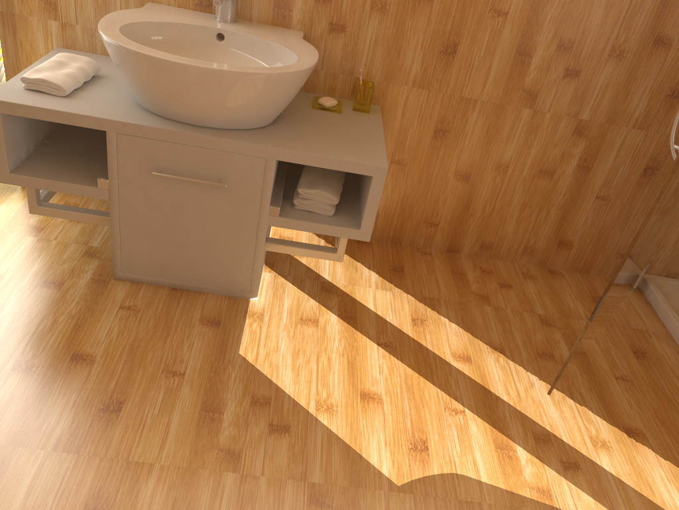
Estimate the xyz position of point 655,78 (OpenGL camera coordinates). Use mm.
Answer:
(1106, 619, -2059)

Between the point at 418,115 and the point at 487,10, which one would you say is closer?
the point at 487,10

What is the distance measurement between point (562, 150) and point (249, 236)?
1228 mm

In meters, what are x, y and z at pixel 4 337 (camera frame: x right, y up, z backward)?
(-0.95, -0.23, -1.67)

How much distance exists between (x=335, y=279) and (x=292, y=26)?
2.93ft

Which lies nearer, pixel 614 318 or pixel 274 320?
pixel 274 320

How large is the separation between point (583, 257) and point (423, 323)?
2.91 ft

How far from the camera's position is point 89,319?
1.79 m

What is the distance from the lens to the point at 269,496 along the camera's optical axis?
1424 millimetres

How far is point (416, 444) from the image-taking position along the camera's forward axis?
1.63 m

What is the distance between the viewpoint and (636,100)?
6.90 ft

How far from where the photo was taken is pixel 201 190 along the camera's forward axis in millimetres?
1767

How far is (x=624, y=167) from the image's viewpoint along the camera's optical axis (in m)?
2.25

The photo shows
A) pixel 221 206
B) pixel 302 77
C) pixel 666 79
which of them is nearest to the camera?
pixel 302 77

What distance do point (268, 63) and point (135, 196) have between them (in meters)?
0.59

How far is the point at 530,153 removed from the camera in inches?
87.5

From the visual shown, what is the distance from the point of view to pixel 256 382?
1.71m

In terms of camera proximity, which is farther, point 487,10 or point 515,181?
point 515,181

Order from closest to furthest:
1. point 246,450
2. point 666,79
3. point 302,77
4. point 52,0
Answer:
1. point 246,450
2. point 302,77
3. point 52,0
4. point 666,79

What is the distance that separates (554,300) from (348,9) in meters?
1.34

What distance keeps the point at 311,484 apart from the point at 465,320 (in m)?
0.91

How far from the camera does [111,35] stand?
1.59m

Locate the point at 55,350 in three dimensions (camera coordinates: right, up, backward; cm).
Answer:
(-81, -27, -167)
